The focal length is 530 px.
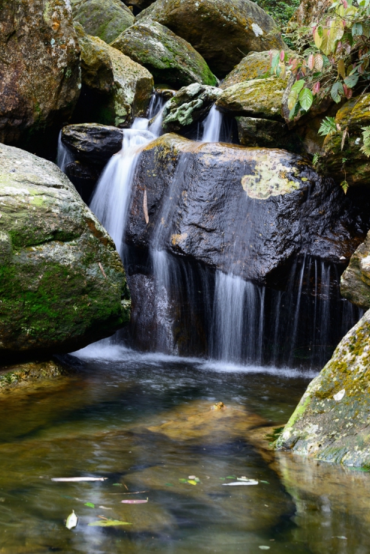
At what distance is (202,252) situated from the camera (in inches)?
282

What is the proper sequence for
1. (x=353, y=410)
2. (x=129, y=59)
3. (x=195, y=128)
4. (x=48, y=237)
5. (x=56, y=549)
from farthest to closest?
(x=129, y=59), (x=195, y=128), (x=48, y=237), (x=353, y=410), (x=56, y=549)

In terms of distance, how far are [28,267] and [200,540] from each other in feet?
12.5

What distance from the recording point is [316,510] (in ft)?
8.74

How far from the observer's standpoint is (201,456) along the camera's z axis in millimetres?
3516

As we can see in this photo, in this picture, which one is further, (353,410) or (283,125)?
(283,125)

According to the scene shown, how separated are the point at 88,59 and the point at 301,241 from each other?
5.15 metres

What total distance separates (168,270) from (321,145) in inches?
108

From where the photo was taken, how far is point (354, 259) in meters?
5.80

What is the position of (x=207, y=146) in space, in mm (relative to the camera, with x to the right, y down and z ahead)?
(330, -1879, 7587)

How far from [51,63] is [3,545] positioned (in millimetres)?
7374

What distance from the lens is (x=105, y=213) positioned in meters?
8.45

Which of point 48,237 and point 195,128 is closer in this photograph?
point 48,237

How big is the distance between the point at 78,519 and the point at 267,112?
268 inches

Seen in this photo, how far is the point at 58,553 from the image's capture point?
2114 mm

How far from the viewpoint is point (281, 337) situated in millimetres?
7257

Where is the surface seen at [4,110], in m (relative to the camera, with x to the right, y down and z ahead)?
(-2.64, -2.43, 7.73)

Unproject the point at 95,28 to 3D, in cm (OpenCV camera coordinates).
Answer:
(-233, -646, 1377)

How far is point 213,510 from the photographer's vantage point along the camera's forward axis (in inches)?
103

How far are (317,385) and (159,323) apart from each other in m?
4.41

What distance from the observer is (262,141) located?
8.06 meters

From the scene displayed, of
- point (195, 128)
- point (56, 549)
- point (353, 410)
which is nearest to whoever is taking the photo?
point (56, 549)

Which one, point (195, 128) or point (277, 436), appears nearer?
point (277, 436)
